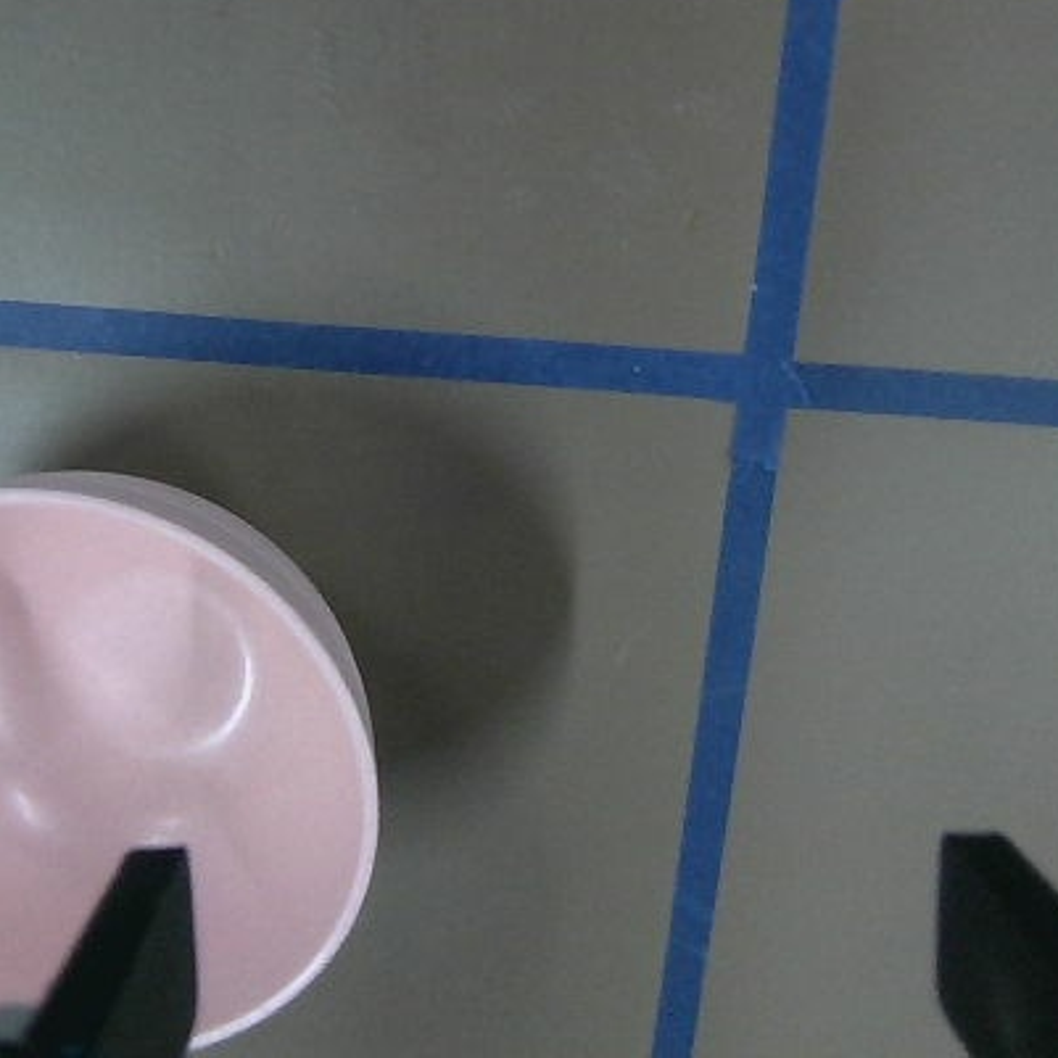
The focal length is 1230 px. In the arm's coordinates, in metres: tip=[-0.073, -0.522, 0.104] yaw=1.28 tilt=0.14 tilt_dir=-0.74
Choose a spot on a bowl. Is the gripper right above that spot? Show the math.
Bowl: pixel (35, 676)
Where the gripper would land: (554, 582)
Gap right in the picture ≈ -0.116 m
Gap up in the picture ≈ -0.021 m
Picture right, in the arm's axes = (cos(yaw), sin(yaw)) = (cos(1.28), sin(1.28)) = (0.287, 0.958)
Picture up, in the arm's axes = (-sin(yaw), cos(yaw)) = (-0.958, 0.287)
Move = gap right · picture right + gap up · picture up = -0.116 · (0.287, 0.958) + (-0.021) · (-0.958, 0.287) = (-0.013, -0.117) m
Target = tip + move = (-0.073, -0.522) + (-0.013, -0.117) = (-0.086, -0.639) m
Distance to move = √((-0.013)² + (-0.117)²) = 0.118 m
Lined up (within 0.02 m)? 0.118 ≥ 0.02, so no
